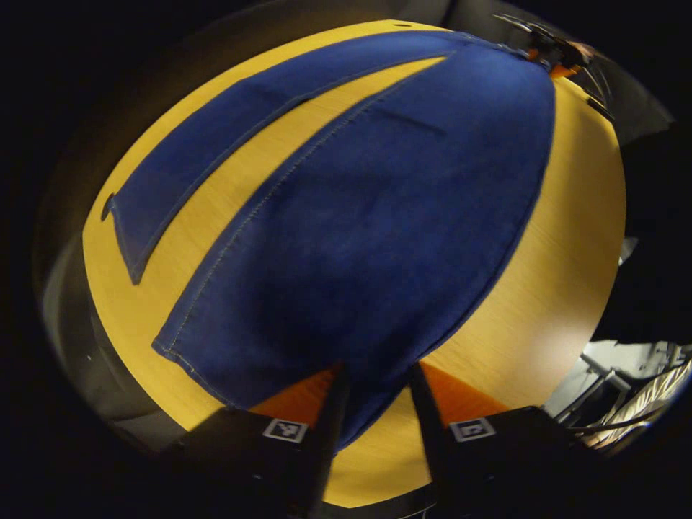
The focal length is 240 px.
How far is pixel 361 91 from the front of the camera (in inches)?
7.57

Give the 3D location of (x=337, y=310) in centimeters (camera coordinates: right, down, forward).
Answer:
(-0.6, 3.6, 14.4)

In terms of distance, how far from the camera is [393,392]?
0.128 meters

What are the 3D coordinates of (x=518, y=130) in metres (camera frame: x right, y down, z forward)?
(0.164, -0.153, 0.149)

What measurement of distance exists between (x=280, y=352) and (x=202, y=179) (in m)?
0.199

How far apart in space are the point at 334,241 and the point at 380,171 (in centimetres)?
6.6

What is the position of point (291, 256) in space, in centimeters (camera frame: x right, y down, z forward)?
(-3.7, -0.2, 15.6)

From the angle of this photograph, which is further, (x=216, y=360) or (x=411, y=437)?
(x=216, y=360)

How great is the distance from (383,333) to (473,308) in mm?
62

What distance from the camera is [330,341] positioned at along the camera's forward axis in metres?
0.141

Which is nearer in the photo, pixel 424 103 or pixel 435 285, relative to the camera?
pixel 435 285

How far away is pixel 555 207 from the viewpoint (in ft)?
0.441

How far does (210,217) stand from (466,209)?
21.0cm

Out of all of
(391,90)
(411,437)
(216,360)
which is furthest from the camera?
(391,90)

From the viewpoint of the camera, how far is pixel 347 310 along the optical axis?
5.65 inches

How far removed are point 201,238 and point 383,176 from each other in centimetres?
16.4

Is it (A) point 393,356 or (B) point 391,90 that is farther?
(B) point 391,90

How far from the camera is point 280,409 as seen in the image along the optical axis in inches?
3.09

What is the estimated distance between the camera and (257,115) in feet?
0.666

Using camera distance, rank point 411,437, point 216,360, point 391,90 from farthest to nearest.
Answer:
point 391,90 > point 216,360 > point 411,437

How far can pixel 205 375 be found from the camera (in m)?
0.144

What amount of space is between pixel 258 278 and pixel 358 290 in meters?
0.071

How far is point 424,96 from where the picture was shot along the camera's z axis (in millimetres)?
169
